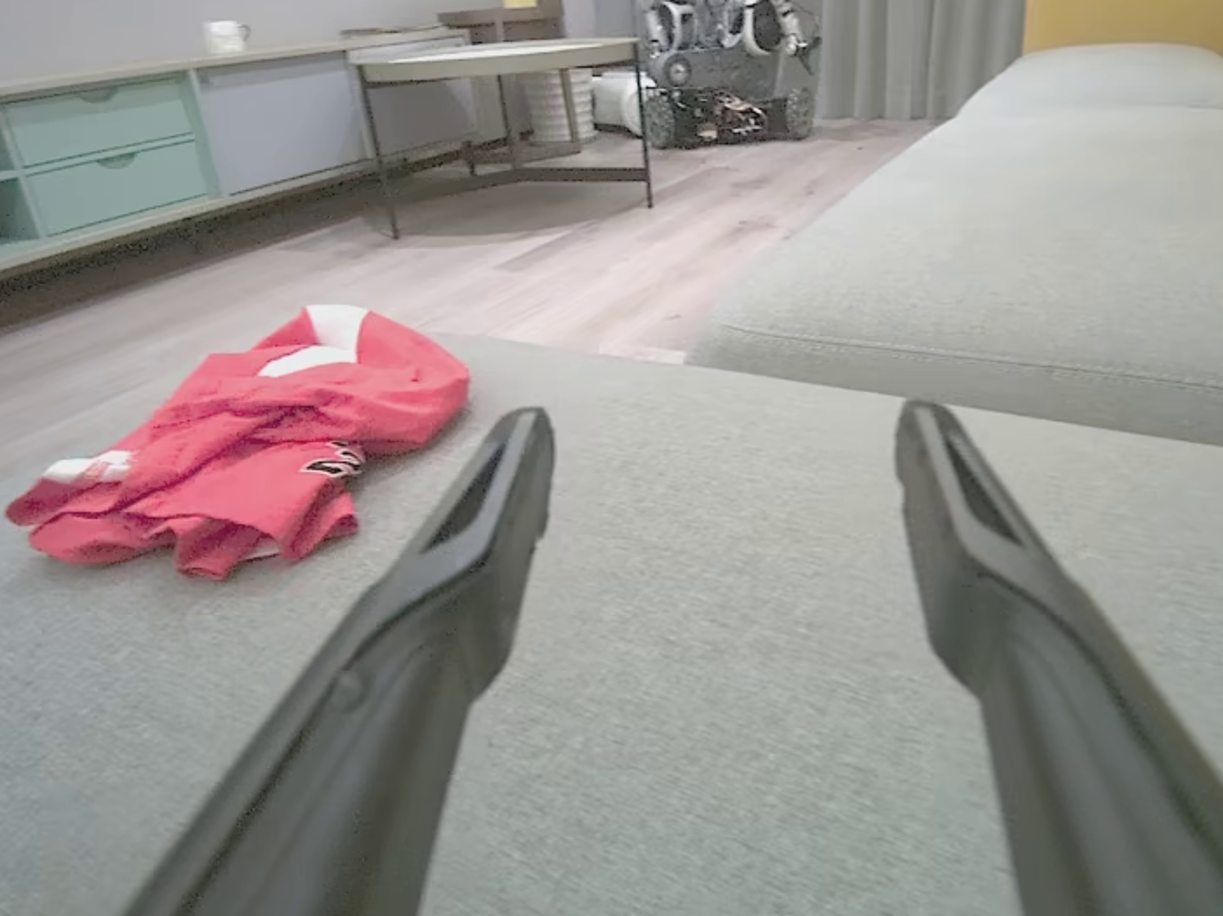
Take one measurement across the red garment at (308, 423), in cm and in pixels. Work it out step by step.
Physical size ~ 20.2 cm
Edge pixels: (109, 563), (429, 340)
Apparent size = sqrt((429 - 109)**2 + (563 - 340)**2) = 390 px
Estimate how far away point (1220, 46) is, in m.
2.389
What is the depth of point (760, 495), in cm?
36.5
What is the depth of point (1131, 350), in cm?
57.2
